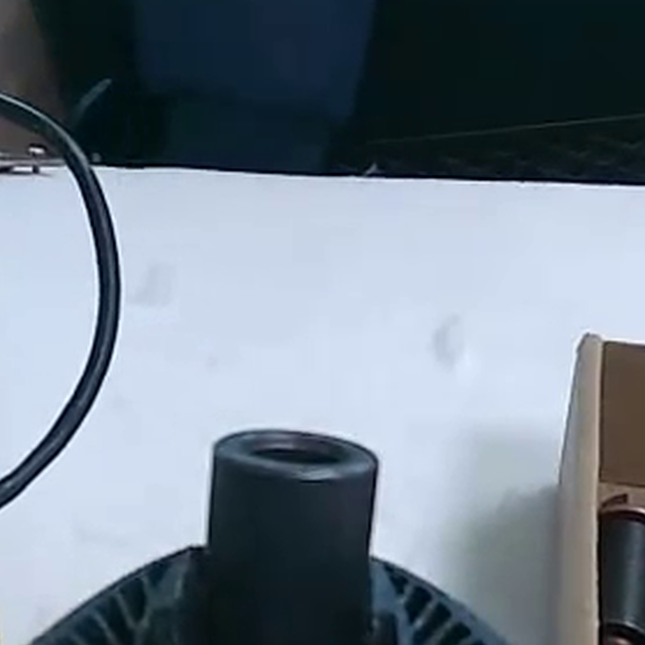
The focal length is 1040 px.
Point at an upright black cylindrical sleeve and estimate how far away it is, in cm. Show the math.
Location: (288, 530)
Opposite edges: (201, 598), (372, 610)
Apparent span = √((372 − 201)² + (610 − 598)²) = 171 px
Actual span ≈ 2.1 cm
Depth = focal length × actual span / apparent span = 1040 × 2.1 / 171 = 12.8 cm
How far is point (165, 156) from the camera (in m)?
0.502
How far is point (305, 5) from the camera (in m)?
0.459
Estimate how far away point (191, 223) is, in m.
0.420
